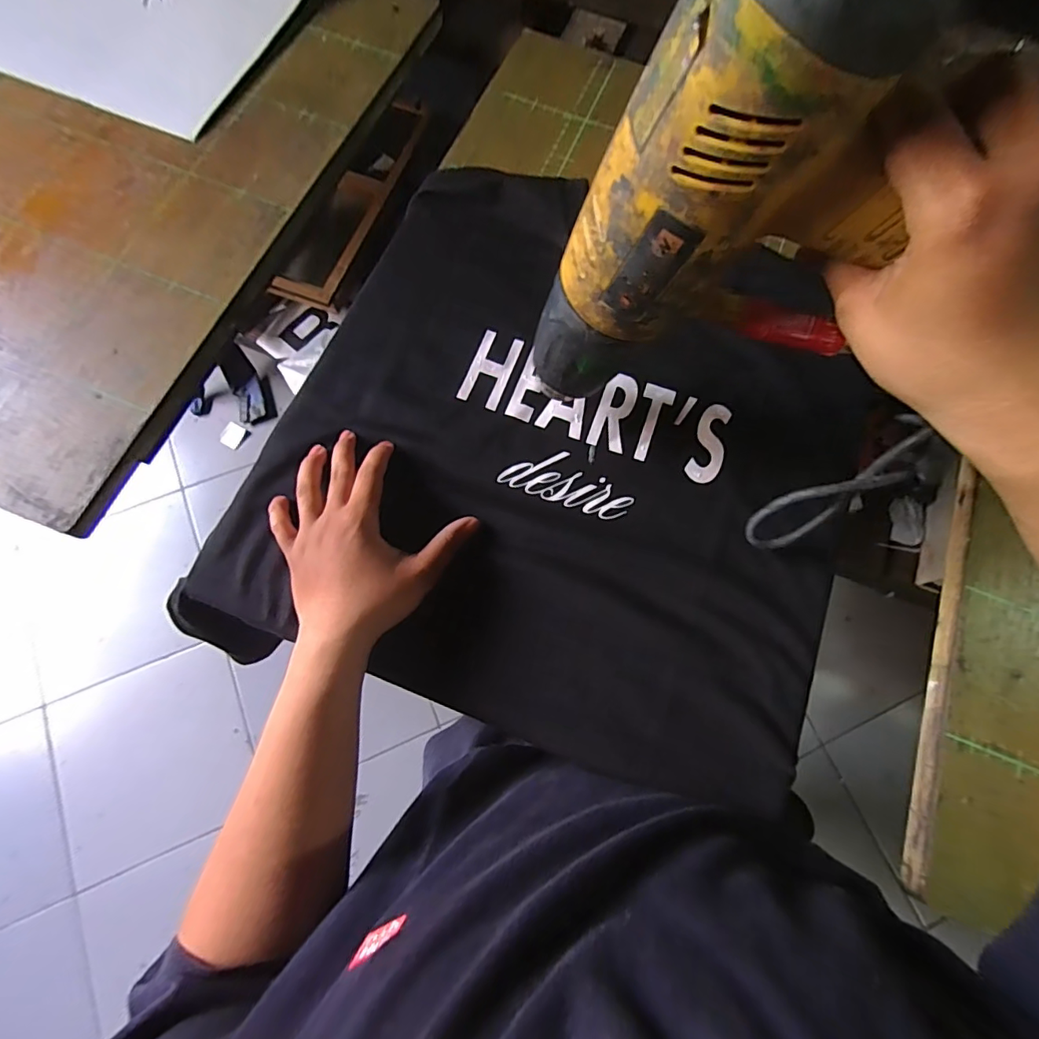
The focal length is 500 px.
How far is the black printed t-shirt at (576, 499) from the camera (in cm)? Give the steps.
Edge pixels: (174, 585), (794, 775)
Real span ≈ 45.3 cm
Span in pixels = √((794 − 174)² + (775 − 585)²) = 648 px
Depth = focal length × real span / span in pixels = 500 × 45.3 / 648 = 35.0 cm
